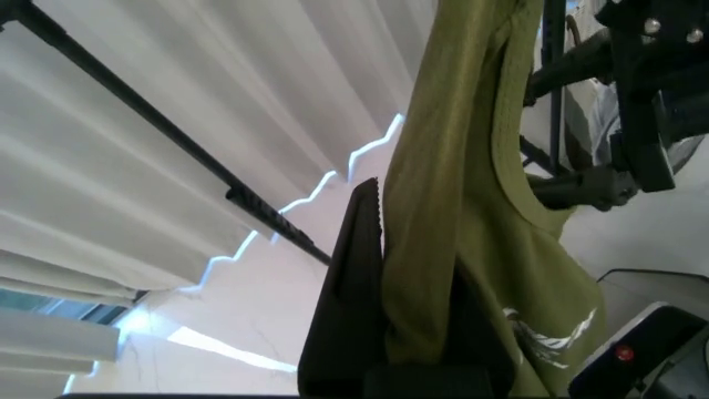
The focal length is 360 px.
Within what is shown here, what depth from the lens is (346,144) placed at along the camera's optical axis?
4.971ft

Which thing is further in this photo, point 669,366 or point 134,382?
point 134,382

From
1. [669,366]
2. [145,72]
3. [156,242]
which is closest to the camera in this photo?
[669,366]

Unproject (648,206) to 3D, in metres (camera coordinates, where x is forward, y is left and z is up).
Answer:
(1.015, -0.846, -0.016)

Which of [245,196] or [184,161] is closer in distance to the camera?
[245,196]

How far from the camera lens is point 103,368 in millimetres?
1604

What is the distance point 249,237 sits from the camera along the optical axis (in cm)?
158.7

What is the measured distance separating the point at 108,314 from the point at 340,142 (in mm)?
1357

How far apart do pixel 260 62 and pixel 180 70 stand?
0.776 ft

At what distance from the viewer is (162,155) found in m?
1.163

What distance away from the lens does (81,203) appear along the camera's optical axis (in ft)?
3.772

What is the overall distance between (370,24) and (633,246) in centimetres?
103.4

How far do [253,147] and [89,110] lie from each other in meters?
0.496

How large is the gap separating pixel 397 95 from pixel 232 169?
2.323 ft

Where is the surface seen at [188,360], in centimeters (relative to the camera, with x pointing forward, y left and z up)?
(143.3, 65.6, -64.3)

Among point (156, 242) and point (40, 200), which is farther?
point (156, 242)

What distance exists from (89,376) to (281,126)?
4.776 feet

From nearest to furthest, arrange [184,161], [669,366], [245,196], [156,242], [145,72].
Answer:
[669,366] → [245,196] → [145,72] → [184,161] → [156,242]

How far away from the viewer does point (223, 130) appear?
121.5cm

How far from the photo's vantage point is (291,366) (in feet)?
4.079

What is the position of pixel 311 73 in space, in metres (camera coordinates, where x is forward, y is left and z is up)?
(1.231, 0.138, 0.437)

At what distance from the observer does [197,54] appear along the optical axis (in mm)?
1027

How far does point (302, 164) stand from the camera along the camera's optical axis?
1477 mm
